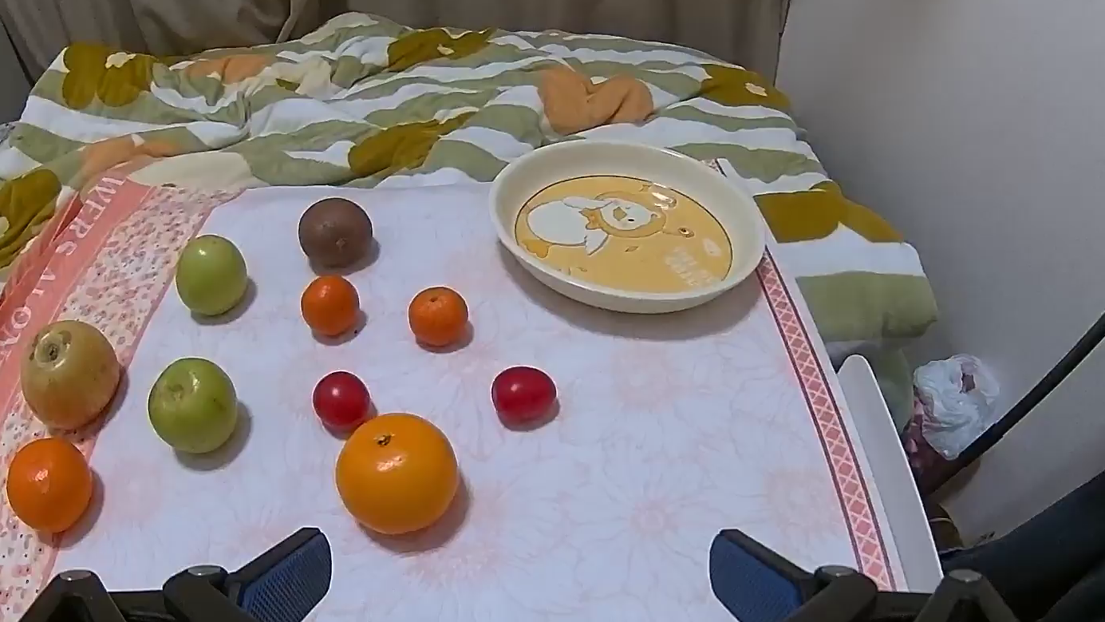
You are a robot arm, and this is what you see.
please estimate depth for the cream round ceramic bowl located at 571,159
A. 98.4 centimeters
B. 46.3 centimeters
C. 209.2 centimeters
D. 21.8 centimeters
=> B
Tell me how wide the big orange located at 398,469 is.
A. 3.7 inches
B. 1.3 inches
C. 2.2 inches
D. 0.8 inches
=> C
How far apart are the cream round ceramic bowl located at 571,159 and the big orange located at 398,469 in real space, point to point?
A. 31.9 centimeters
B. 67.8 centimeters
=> A
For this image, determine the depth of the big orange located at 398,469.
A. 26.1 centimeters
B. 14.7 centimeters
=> A
